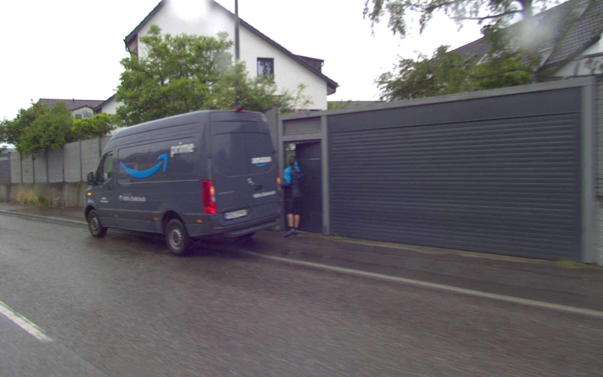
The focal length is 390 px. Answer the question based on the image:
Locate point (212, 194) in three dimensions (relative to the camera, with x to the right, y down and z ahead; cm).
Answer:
(-154, 10, 668)

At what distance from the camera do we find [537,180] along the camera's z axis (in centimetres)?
659

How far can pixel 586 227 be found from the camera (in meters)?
6.26

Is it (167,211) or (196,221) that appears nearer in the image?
(196,221)

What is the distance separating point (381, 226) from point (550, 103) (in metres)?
3.48

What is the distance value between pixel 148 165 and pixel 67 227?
7.06 meters

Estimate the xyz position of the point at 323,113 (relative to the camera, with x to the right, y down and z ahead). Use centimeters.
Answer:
(46, -161, 874)

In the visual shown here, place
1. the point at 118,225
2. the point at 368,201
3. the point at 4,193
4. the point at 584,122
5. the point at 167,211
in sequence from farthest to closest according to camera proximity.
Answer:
the point at 4,193 > the point at 118,225 > the point at 368,201 > the point at 167,211 > the point at 584,122

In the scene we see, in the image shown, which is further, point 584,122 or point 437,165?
point 437,165

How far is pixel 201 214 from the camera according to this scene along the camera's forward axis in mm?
6830

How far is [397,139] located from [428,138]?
59 cm

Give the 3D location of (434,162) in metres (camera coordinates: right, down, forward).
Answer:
(2.40, -0.46, 7.45)

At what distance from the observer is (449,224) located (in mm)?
7361

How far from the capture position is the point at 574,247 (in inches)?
250

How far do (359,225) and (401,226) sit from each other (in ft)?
2.86

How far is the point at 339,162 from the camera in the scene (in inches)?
339

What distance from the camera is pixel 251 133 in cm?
740

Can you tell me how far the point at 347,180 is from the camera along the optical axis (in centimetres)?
848

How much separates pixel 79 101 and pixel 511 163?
50.5 metres

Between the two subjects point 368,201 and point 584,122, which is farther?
point 368,201

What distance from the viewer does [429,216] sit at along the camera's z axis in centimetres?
755

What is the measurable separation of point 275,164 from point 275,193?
604 millimetres

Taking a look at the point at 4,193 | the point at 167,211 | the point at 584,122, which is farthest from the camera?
the point at 4,193
